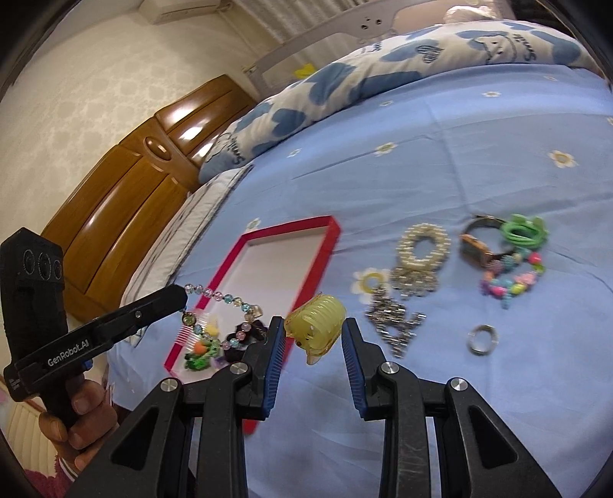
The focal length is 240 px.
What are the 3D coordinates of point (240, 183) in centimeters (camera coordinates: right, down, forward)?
(-25.7, -28.9, 80.0)

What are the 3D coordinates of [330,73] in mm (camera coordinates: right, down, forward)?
(71, -709, 672)

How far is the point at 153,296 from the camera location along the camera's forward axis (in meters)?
0.14

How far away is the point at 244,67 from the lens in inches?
50.26

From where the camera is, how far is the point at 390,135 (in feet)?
1.39

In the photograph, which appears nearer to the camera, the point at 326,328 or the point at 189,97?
the point at 326,328

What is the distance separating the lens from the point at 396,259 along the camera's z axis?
9.55 inches

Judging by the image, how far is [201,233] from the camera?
2.255 feet

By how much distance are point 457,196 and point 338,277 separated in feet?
0.59

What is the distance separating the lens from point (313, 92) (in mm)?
707

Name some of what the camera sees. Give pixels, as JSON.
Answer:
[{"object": "dangling glass-bead bracelet", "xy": [228, 299]}]

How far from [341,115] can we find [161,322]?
0.82 metres

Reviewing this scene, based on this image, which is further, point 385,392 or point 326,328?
point 326,328

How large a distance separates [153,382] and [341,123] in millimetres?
819

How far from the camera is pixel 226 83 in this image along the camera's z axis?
127.2 cm

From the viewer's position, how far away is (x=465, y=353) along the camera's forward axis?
0.14 meters

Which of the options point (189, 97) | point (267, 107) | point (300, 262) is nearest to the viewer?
point (300, 262)

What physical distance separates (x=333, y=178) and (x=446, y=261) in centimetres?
29.5
